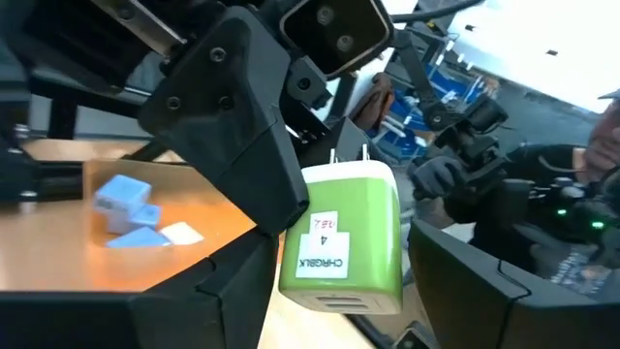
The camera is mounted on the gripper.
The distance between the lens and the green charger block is 8.6 centimetres.
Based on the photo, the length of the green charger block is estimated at 4.7 centimetres.
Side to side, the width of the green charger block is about 3.3 centimetres.
